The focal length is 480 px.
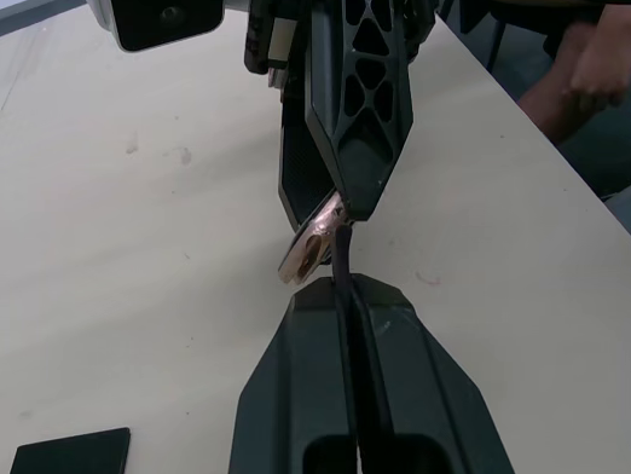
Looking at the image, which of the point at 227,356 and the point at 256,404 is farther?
the point at 227,356

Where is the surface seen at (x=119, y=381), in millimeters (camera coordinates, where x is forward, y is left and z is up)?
(234, 99, -73)

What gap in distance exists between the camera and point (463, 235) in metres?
0.242

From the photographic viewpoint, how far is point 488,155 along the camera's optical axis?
0.911ft

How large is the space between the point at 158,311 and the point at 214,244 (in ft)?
0.165

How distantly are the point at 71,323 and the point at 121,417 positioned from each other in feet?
0.256

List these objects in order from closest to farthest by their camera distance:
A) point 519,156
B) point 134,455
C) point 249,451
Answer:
point 249,451 < point 134,455 < point 519,156

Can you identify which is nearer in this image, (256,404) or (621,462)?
(256,404)

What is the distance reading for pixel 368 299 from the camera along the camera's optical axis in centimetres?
8.0

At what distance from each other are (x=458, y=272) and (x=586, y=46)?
78.1 cm

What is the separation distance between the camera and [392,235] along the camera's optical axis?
25.3 cm

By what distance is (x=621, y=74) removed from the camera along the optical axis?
0.784 m

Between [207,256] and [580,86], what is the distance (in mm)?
793

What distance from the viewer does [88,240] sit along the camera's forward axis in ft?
1.041

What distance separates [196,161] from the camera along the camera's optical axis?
346 millimetres

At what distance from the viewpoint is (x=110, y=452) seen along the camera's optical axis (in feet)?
0.674

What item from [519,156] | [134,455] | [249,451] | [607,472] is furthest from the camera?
[519,156]

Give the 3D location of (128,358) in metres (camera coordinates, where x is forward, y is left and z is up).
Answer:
(0.242, 0.097, -0.063)

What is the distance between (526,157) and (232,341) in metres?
0.190

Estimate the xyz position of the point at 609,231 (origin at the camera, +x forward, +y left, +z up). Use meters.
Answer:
(0.224, -0.139, 0.003)

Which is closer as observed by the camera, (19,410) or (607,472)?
(607,472)

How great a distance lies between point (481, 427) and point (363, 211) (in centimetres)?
6.1

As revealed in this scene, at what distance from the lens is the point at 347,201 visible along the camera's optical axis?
0.370ft
